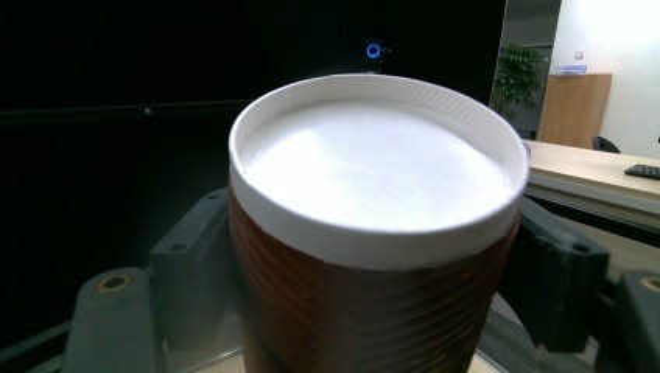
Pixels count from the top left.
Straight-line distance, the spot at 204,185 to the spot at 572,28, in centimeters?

441.9 cm

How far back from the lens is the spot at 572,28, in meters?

3.754 m

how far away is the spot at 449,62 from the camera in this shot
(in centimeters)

128.5 cm

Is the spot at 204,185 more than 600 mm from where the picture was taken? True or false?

true

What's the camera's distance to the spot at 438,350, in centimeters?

6.6 cm

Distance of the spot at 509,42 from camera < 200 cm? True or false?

false

